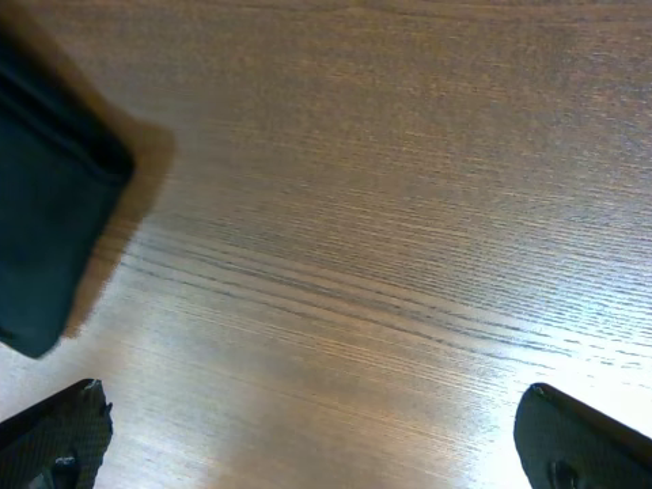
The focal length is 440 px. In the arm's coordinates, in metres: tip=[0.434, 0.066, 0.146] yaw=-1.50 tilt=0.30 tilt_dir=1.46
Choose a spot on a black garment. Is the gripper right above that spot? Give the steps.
Black garment: pixel (7, 167)
Where the gripper would land: (399, 206)
Offset right in the picture ≈ -0.274 m
Offset up in the picture ≈ 0.003 m
Picture right, in the arm's axes = (cos(yaw), sin(yaw)) = (cos(-1.50), sin(-1.50)) = (0.071, -0.997)
Picture up, in the arm's axes = (-sin(yaw), cos(yaw)) = (0.997, 0.071)
Move = offset right × picture right + offset up × picture up = -0.274 × (0.071, -0.997) + 0.003 × (0.997, 0.071) = (-0.016, 0.273) m
New position = tip + move = (0.434, 0.066) + (-0.016, 0.273) = (0.418, 0.339) m
Length of the move = √((-0.016)² + 0.273²) = 0.273 m
Lined up (within 0.02 m)? 0.273 ≥ 0.02, so no
